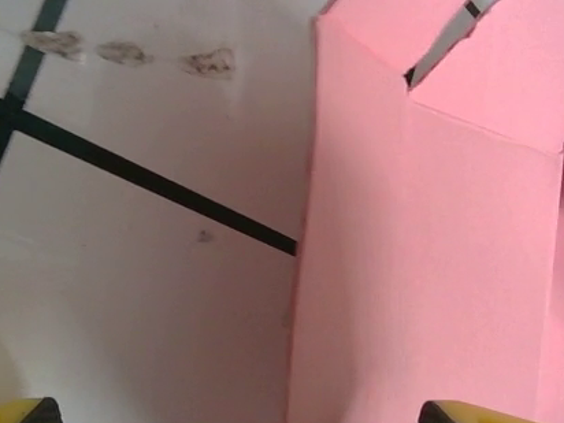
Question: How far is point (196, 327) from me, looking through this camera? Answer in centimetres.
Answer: Looks like 12.1cm.

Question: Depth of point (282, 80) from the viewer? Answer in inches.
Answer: That's 5.3in.

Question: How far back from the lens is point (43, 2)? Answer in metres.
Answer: I'd estimate 0.095m.

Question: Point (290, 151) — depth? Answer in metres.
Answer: Point (290, 151) sits about 0.138m away.

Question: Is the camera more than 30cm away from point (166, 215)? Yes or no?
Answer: No.

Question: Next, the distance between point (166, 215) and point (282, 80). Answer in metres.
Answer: About 0.046m.

